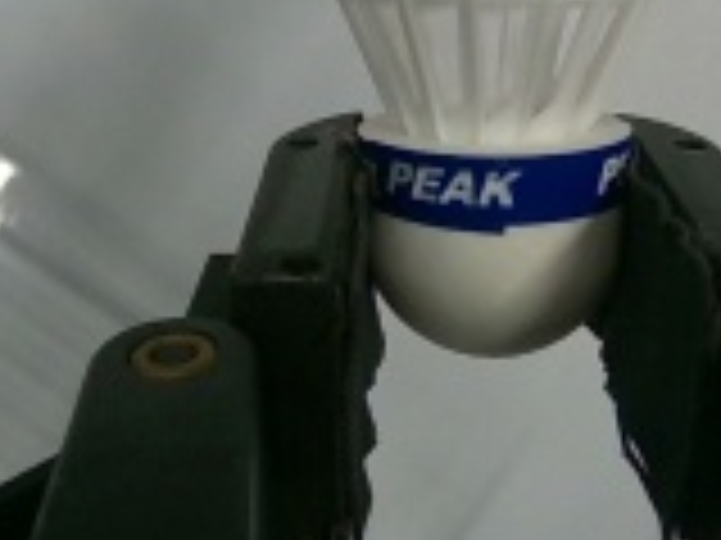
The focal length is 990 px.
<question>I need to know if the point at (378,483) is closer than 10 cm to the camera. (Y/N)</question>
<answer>N</answer>
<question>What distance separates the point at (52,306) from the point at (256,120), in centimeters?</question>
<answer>I'd say 6.5 cm.</answer>
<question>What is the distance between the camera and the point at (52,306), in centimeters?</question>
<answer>23.8 cm, roughly.</answer>
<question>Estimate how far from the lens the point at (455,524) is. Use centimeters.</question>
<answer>The camera is 23.9 cm from the point at (455,524).</answer>
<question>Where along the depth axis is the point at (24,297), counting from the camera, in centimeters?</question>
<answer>Depth: 23.8 cm.</answer>
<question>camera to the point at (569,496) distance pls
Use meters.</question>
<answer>Somewhere near 0.238 m.</answer>
